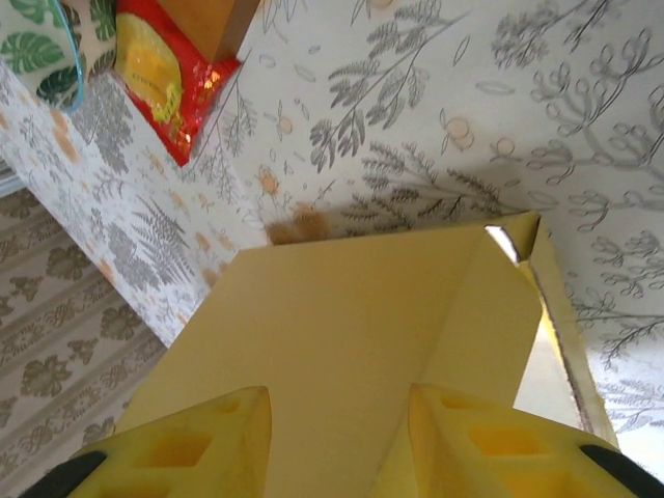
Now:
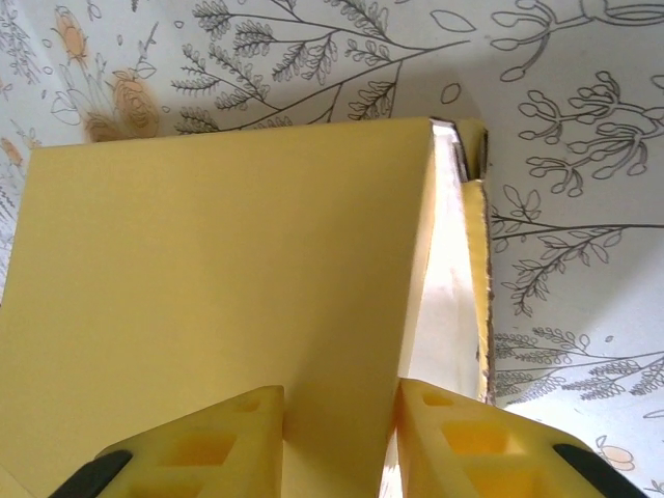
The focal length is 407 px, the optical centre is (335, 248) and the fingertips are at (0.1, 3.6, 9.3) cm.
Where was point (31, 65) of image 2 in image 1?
[233, 194]
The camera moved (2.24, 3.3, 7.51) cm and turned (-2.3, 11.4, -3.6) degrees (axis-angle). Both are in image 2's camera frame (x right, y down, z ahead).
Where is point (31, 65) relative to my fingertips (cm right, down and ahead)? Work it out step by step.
In image 1: (233, 194)
Lens distortion: small
Without the rotation = (233, 194) rotated by (2.3, -11.4, 3.6) degrees = (145, 163)
Shift in x = 145 - 31 = 114 px
Pixels from centre = 145 - 335 = -190 px
Depth = (focal length * move right - pixels from centre * move ahead) / shift = (407 * 2.24 - (-190) * 7.51) / 114 = (911.68 - (-1426.9)) / 114 = 2338.58 / 114 = 20.5 cm
Right of the camera ≈ -15.5 cm
Down from the camera ≈ -9.4 cm
Offset = (right, down, depth) - fingertips = (-15.5, -9.4, 20.5) - (0.1, 3.6, 9.3) = (-15.6, -13.0, 11.2) cm
Would closing now pinch that exact spot? no
